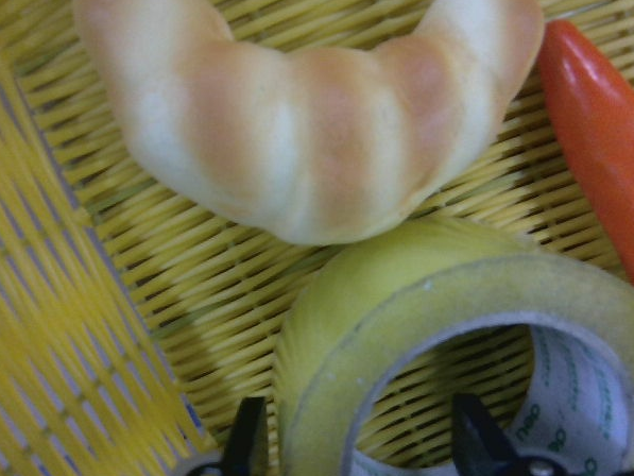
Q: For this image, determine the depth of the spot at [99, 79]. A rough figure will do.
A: 141 mm
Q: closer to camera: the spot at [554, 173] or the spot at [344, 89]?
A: The spot at [344, 89]
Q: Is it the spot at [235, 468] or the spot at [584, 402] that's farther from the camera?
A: The spot at [584, 402]
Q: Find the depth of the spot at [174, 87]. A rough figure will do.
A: 111 mm
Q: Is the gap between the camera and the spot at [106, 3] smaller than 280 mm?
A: Yes
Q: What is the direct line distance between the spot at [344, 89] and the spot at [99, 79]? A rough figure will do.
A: 75 mm
